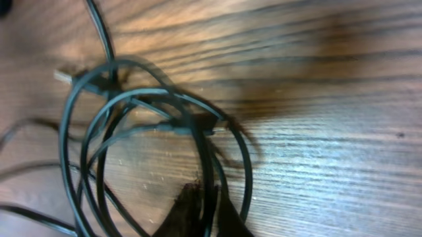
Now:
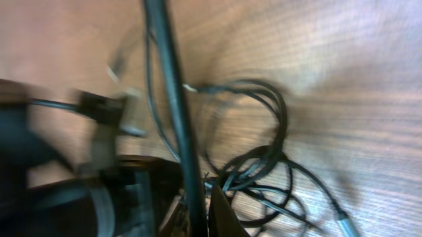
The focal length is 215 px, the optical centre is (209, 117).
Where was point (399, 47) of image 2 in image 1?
out of view
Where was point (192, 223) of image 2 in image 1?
on the gripper
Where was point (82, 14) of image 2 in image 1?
out of view
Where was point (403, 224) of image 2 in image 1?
[311, 201]
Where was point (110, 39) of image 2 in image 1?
out of view
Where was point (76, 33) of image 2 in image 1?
out of view
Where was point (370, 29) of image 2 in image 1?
out of view
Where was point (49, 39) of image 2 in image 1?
out of view
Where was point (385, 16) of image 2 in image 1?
out of view
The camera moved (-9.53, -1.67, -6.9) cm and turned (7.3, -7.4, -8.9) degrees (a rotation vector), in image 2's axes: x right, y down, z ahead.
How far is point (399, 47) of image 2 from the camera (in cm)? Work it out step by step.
In image 1: out of view, so can't triangulate
Depth by eye ≈ 15.1 cm
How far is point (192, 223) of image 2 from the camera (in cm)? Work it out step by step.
In image 1: it moves with the camera, so can't triangulate
Depth by eye ≈ 6.1 cm
